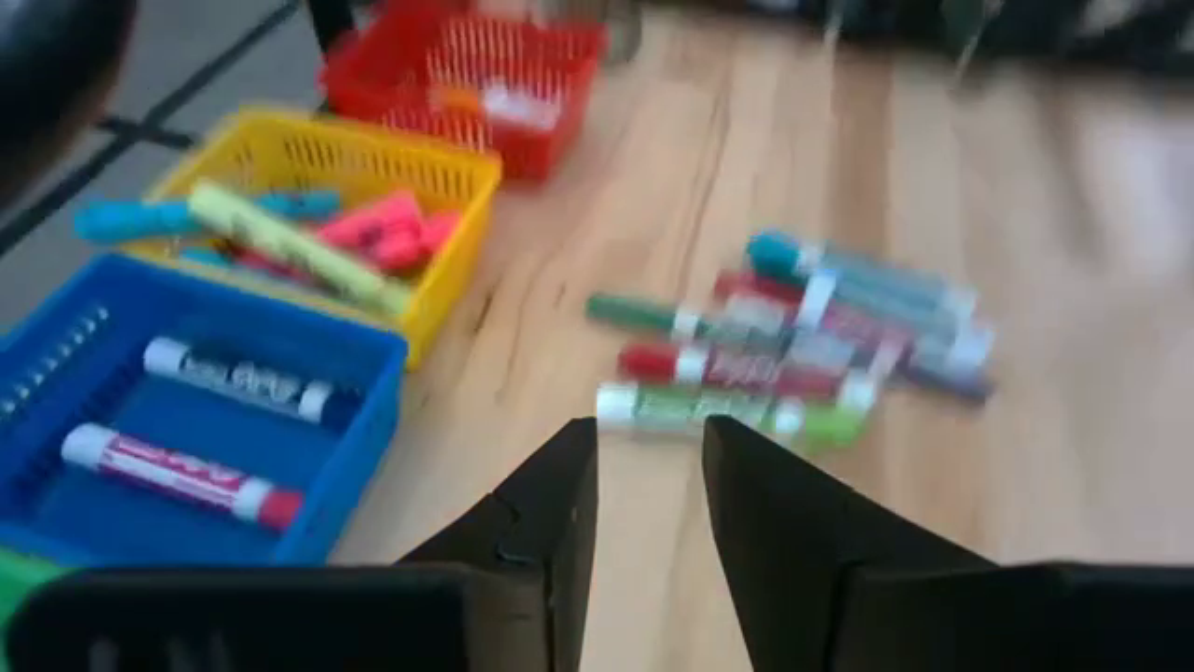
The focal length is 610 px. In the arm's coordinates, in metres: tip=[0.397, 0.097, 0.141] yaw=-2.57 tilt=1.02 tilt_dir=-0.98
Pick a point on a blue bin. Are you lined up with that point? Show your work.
Blue bin: pixel (81, 519)
Going straight down, the gripper lands at: (643, 643)
Offset right in the picture: about -0.232 m
Offset up in the picture: about 0.044 m
Picture right, in the arm's axes = (cos(yaw), sin(yaw)) = (cos(-2.57), sin(-2.57)) = (-0.841, -0.541)
Picture up, in the arm's axes = (-sin(yaw), cos(yaw)) = (0.541, -0.841)
Move = offset right * picture right + offset up * picture up = -0.232 * (-0.841, -0.541) + 0.044 * (0.541, -0.841) = (0.219, 0.089) m
Goal = tip + move = (0.397, 0.097) + (0.219, 0.089) = (0.616, 0.186) m
Distance to move = sqrt(0.219^2 + 0.089^2) = 0.236 m
Lined up (within 0.02 m)? 0.236 >= 0.02, so no
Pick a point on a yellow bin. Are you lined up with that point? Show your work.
Yellow bin: pixel (275, 150)
Going straight down, the gripper lands at: (643, 643)
Offset right in the picture: about -0.197 m
Offset up in the picture: about 0.241 m
Picture right, in the arm's axes = (cos(yaw), sin(yaw)) = (cos(-2.57), sin(-2.57)) = (-0.841, -0.541)
Picture up, in the arm's axes = (-sin(yaw), cos(yaw)) = (0.541, -0.841)
Move = offset right * picture right + offset up * picture up = -0.197 * (-0.841, -0.541) + 0.241 * (0.541, -0.841) = (0.296, -0.096) m
Goal = tip + move = (0.397, 0.097) + (0.296, -0.096) = (0.693, 0.001) m
Distance to move = sqrt(0.296^2 + (-0.096)^2) = 0.311 m
Lined up (within 0.02 m)? 0.311 >= 0.02, so no
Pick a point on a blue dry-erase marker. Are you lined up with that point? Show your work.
Blue dry-erase marker: pixel (109, 223)
Going straight down, the gripper lands at: (643, 643)
Offset right in the picture: about -0.224 m
Offset up in the picture: about 0.147 m
Picture right, in the arm's axes = (cos(yaw), sin(yaw)) = (cos(-2.57), sin(-2.57)) = (-0.841, -0.541)
Picture up, in the arm's axes = (-sin(yaw), cos(yaw)) = (0.541, -0.841)
Move = offset right * picture right + offset up * picture up = -0.224 * (-0.841, -0.541) + 0.147 * (0.541, -0.841) = (0.268, -0.002) m
Goal = tip + move = (0.397, 0.097) + (0.268, -0.002) = (0.665, 0.095) m
Distance to move = sqrt(0.268^2 + (-0.002)^2) = 0.268 m
Lined up (within 0.02 m)? 0.268 >= 0.02, so no
